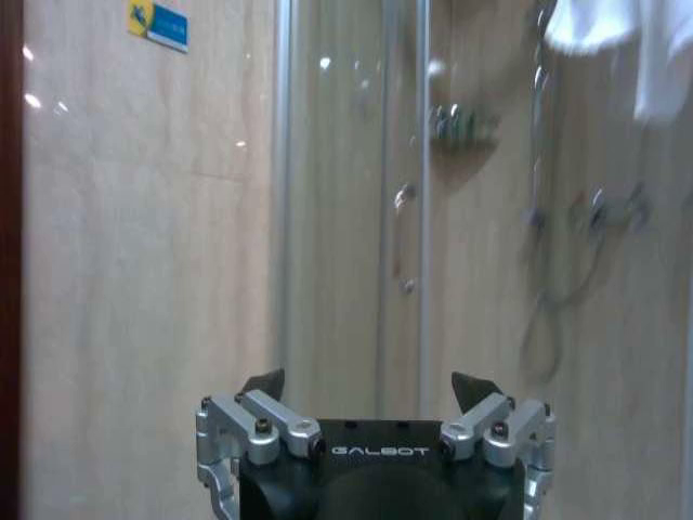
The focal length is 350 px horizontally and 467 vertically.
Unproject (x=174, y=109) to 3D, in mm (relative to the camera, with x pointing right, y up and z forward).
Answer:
(-423, 275, 823)

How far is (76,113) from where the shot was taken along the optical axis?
71.1 cm

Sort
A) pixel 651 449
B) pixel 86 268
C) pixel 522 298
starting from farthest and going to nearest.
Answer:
pixel 522 298, pixel 651 449, pixel 86 268

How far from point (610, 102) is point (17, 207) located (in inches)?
58.94

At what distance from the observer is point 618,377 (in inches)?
40.99

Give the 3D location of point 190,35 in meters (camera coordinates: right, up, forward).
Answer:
(-0.393, 0.413, 0.834)

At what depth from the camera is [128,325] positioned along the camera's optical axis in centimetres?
78.3

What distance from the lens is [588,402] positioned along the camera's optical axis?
109.7 cm

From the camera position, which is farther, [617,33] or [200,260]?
[617,33]

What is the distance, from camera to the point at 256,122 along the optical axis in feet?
3.103

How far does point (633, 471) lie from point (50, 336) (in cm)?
149.8

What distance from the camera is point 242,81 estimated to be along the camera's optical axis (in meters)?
0.918

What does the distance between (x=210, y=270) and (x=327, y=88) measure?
0.481m

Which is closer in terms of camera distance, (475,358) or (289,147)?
(289,147)

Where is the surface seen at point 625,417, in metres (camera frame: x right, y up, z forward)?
(0.798, -0.336, 1.030)

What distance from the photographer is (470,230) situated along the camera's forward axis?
4.650ft

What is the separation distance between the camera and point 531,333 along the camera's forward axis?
1233 mm

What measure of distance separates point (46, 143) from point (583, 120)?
1420 millimetres

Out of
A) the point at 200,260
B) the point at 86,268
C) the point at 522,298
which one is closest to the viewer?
the point at 86,268

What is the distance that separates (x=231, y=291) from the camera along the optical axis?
0.922m

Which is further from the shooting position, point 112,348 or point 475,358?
point 475,358

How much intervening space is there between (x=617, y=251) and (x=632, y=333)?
0.182 meters

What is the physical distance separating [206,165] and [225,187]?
0.203 ft
